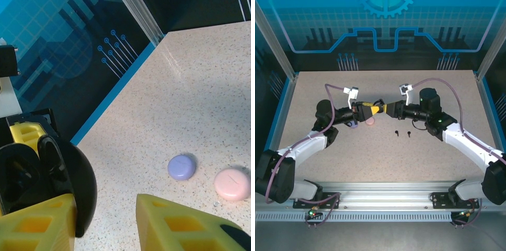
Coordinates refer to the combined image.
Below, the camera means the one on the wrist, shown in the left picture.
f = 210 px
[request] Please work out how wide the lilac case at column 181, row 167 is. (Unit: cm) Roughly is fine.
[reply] 5 centimeters
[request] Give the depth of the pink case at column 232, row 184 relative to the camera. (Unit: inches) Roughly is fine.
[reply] 12 inches
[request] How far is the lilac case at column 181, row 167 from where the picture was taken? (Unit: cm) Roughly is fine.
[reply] 37 centimeters
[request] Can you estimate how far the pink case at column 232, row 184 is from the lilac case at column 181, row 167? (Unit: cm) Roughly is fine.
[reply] 9 centimeters
